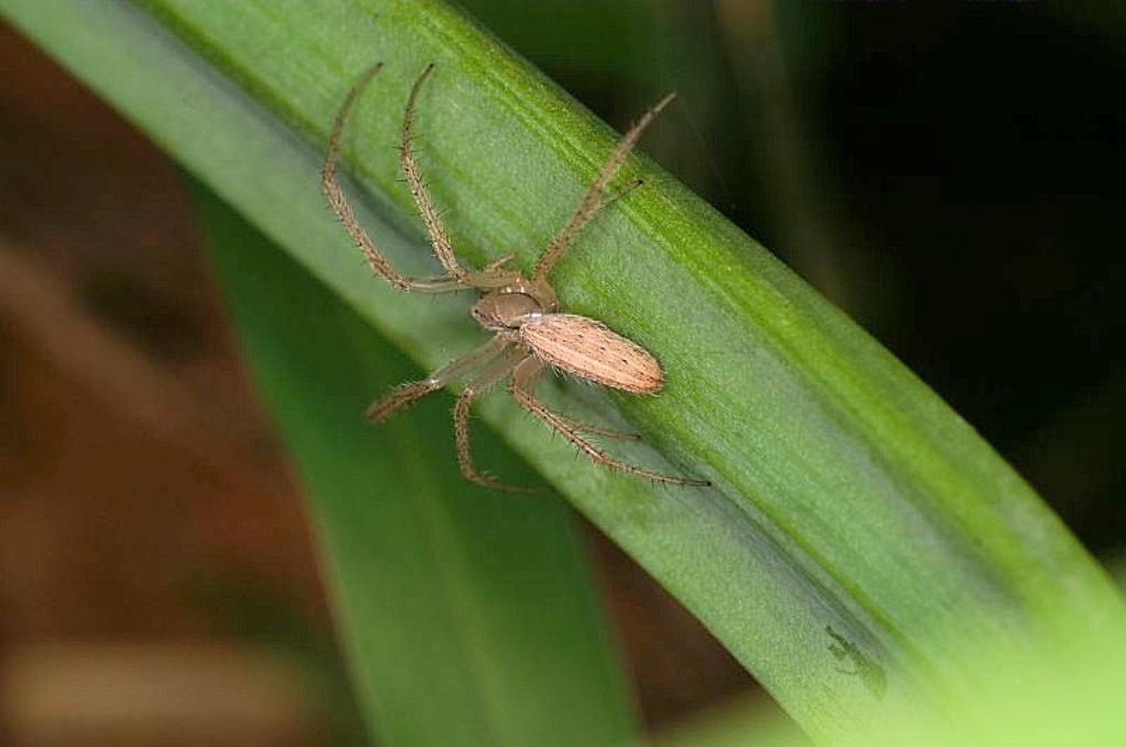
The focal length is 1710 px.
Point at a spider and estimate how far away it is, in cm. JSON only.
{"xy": [511, 308], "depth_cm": 6.9}
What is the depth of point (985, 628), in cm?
5.2
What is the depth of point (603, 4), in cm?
8.6
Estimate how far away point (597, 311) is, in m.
0.061
